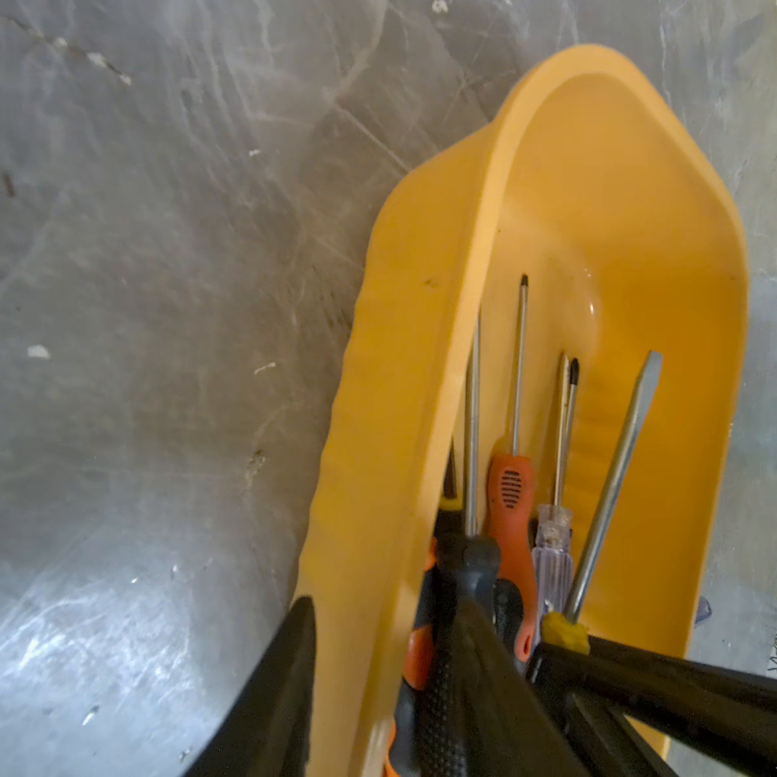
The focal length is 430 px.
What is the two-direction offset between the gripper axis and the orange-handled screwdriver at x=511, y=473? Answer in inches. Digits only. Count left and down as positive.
[-2.3, 1.2]
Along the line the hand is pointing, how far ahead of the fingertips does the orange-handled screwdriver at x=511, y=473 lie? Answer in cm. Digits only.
8.8
